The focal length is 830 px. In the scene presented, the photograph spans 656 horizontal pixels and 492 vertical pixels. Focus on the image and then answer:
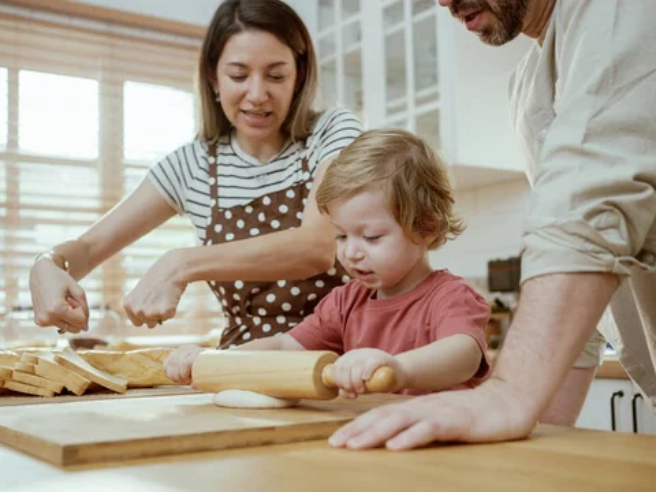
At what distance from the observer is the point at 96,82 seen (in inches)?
144

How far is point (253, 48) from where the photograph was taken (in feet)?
5.00

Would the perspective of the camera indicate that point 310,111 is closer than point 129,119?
Yes

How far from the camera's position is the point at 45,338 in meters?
3.27

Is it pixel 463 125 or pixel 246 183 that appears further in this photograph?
pixel 463 125

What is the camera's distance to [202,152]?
1636 millimetres

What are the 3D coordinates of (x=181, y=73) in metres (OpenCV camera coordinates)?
(-0.68, -0.80, 3.88)

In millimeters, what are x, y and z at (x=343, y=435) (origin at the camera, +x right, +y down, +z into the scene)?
(13, 150, 662)

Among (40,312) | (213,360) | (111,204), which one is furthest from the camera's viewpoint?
(111,204)

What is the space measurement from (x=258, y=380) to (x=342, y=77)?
2.98 metres

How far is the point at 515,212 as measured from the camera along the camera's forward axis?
3.46 meters

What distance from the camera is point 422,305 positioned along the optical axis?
1.15 meters

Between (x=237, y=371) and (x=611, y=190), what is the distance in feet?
1.41

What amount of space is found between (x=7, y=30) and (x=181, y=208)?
2236 millimetres

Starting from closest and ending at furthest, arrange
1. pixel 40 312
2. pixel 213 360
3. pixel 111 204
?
1. pixel 213 360
2. pixel 40 312
3. pixel 111 204

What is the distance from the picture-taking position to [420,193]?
46.0 inches

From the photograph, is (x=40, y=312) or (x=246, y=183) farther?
(x=246, y=183)

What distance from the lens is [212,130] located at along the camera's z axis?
1.66 meters

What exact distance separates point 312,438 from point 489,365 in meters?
0.40

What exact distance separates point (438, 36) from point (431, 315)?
2.27 metres

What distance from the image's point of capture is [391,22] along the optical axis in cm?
344

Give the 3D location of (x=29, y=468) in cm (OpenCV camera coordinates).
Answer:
(-22, 16, 61)

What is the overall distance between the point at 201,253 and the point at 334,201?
0.79ft
